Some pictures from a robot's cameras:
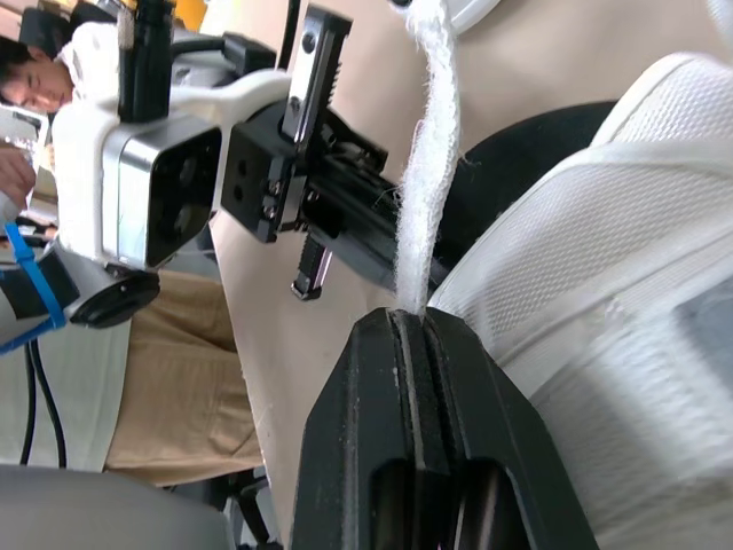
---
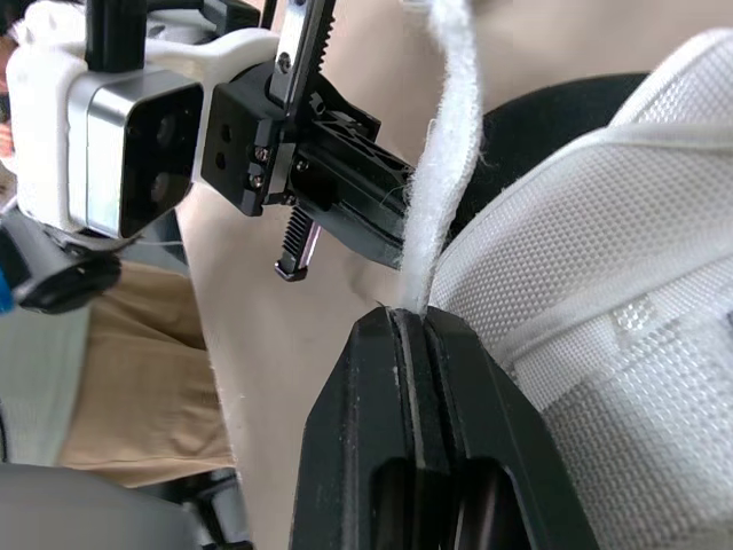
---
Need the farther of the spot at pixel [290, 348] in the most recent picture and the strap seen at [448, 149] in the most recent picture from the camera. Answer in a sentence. Of the spot at pixel [290, 348] in the most recent picture and the strap seen at [448, 149] in the most recent picture, the more distant from the viewpoint is the spot at pixel [290, 348] in the most recent picture.
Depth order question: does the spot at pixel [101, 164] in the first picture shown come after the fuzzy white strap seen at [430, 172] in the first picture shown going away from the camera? Yep
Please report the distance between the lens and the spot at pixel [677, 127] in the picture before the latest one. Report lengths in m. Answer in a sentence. The spot at pixel [677, 127] in the picture before the latest one is at a depth of 0.109 m.
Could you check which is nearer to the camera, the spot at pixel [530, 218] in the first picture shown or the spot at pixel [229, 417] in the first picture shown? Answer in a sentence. Of the spot at pixel [530, 218] in the first picture shown and the spot at pixel [229, 417] in the first picture shown, nearest the camera position is the spot at pixel [530, 218] in the first picture shown.
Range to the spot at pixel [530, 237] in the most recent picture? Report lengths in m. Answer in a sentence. In camera coordinates, the spot at pixel [530, 237] in the most recent picture has a depth of 0.098 m.
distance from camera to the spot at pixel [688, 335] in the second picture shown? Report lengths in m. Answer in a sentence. Along the camera's viewing axis, the spot at pixel [688, 335] in the second picture shown is 0.072 m out.
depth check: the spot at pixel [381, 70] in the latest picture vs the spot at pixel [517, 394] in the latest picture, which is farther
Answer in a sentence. Of the spot at pixel [381, 70] in the latest picture and the spot at pixel [517, 394] in the latest picture, the one farther from the camera is the spot at pixel [381, 70] in the latest picture.
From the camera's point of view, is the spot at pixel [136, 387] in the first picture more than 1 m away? Nope
